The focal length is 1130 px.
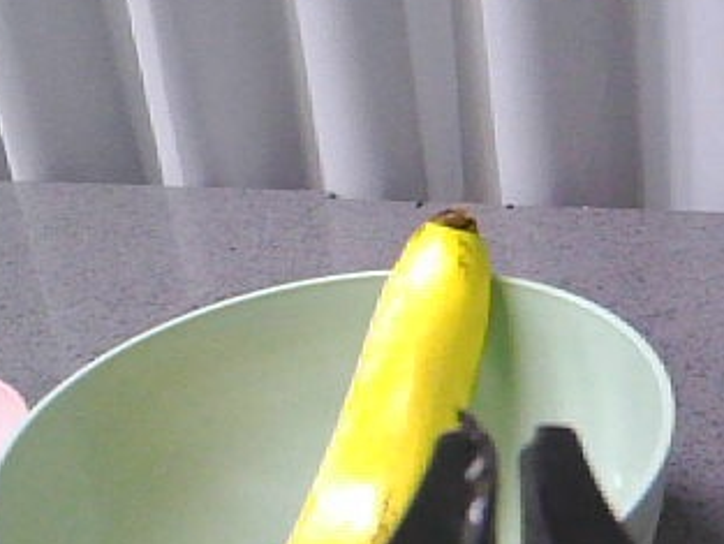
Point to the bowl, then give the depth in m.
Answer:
[114, 480], 0.385 m

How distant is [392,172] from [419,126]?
0.040 metres

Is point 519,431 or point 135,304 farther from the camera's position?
point 135,304

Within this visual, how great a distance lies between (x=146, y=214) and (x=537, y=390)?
479 mm

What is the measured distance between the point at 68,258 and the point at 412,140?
0.783 feet

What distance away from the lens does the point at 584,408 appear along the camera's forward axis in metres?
0.383

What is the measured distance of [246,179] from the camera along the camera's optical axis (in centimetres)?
85.9

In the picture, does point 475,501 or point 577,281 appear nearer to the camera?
point 475,501

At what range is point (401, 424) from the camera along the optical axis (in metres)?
0.370

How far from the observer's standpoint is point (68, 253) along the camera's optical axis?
77.4cm

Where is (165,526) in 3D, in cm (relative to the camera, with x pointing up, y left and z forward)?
(-8.4, 6.4, 39.3)

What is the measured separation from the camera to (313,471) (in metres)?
0.430

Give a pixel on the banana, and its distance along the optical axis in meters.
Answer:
(392, 410), 0.373 meters

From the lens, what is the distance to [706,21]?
647 mm

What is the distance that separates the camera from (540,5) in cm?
68.5

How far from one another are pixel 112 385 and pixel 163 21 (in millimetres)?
476

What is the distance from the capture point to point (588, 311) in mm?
377

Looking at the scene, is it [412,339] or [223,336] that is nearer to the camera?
[412,339]

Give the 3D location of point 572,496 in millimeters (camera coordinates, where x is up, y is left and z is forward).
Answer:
(-19, -18, 97)
